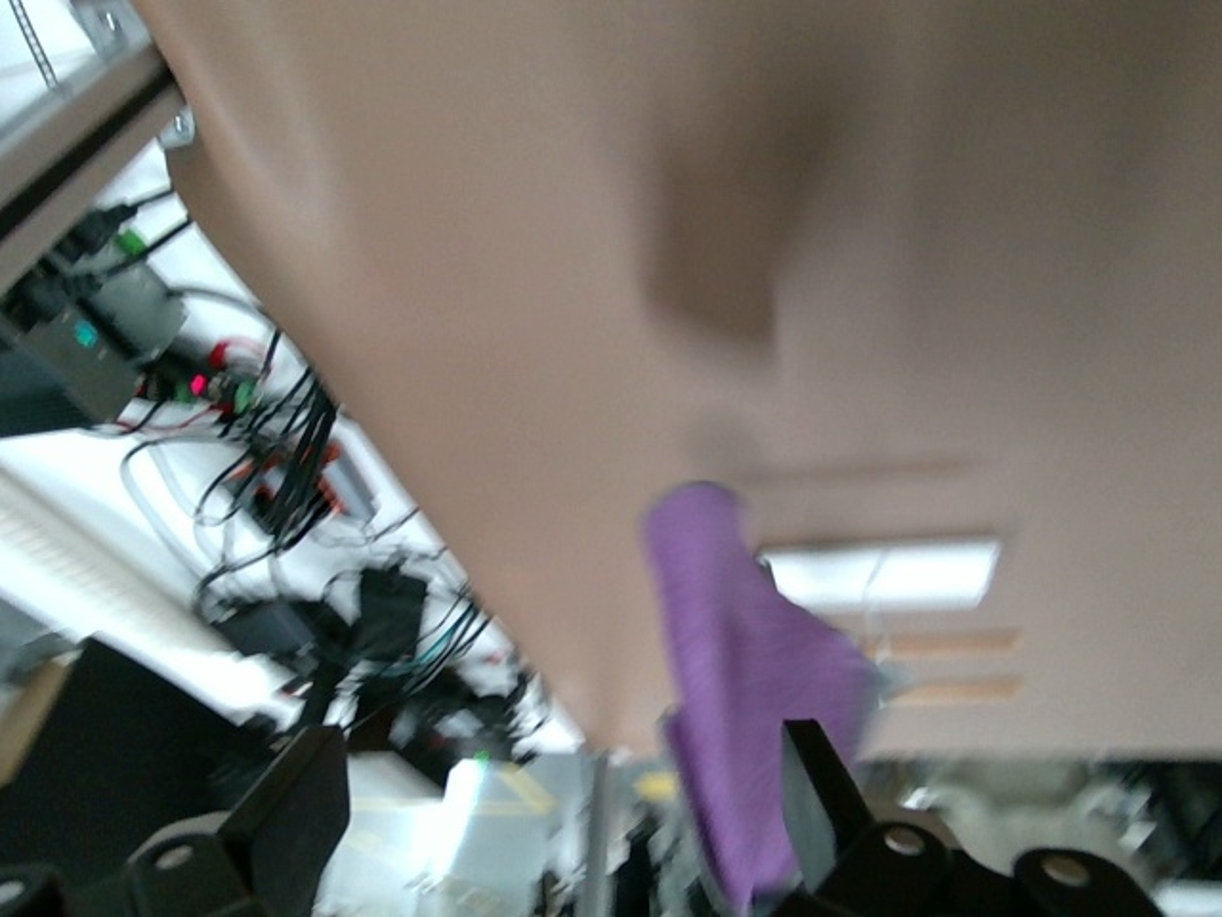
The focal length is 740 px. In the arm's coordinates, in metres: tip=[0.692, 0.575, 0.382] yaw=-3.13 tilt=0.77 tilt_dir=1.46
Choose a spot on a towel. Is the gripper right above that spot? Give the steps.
Towel: at (743, 698)
Going straight down, the gripper lands at: (661, 76)
Gap right in the picture ≈ 0.055 m
Gap up in the picture ≈ -0.131 m
Picture right, in the arm's axes = (cos(yaw), sin(yaw)) = (cos(-3.13), sin(-3.13)) = (-1.000, -0.012)
Picture up, in the arm's axes = (-sin(yaw), cos(yaw)) = (0.012, -1.000)
Move = gap right * picture right + gap up * picture up = 0.055 * (-1.000, -0.012) + (-0.131) * (0.012, -1.000) = (-0.057, 0.130) m
Goal = tip + move = (0.692, 0.575) + (-0.057, 0.130) = (0.635, 0.705) m
Distance to move = sqrt((-0.057)^2 + 0.130^2) = 0.142 m
Lined up (within 0.02 m)? 0.142 >= 0.02, so no
